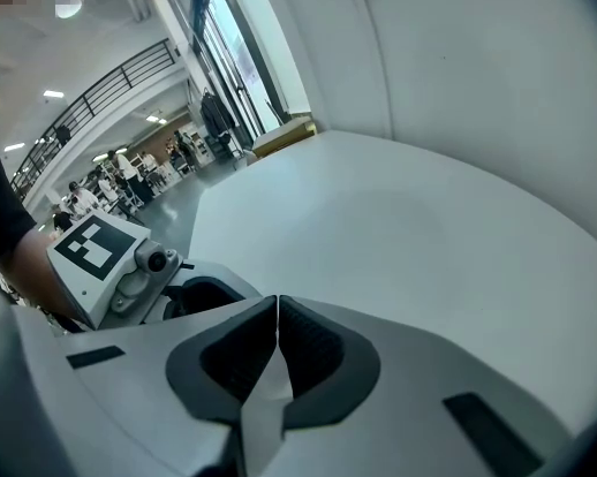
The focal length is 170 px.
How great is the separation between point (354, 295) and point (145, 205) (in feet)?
16.87

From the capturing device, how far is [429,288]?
18.5cm

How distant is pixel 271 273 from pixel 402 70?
0.55 meters

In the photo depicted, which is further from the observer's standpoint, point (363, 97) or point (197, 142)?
point (197, 142)

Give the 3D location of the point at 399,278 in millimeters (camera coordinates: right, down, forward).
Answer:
(128, 53, 208)

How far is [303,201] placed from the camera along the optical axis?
0.38m

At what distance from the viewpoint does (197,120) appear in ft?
10.39

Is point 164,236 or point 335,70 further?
point 164,236

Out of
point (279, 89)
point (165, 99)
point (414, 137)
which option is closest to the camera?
point (414, 137)

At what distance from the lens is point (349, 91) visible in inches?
17.66

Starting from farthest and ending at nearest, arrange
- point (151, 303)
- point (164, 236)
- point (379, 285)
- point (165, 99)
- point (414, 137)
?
1. point (165, 99)
2. point (164, 236)
3. point (414, 137)
4. point (379, 285)
5. point (151, 303)

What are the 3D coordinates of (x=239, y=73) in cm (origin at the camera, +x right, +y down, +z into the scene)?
(-70.6, -203.7, 149.8)

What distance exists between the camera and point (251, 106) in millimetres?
1883

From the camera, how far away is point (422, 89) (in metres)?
0.28

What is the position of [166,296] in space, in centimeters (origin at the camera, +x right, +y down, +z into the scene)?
(-11.7, 5.6, 13.0)

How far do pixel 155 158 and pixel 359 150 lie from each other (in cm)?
541.6

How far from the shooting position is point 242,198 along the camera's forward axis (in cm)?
46.9

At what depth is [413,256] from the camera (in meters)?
0.22

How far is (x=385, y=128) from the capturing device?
0.45 m

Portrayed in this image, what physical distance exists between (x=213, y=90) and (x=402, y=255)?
3921mm

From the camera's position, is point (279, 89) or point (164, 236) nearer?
point (279, 89)

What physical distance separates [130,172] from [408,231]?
515.8 centimetres

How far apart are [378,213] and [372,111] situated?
1.299 ft
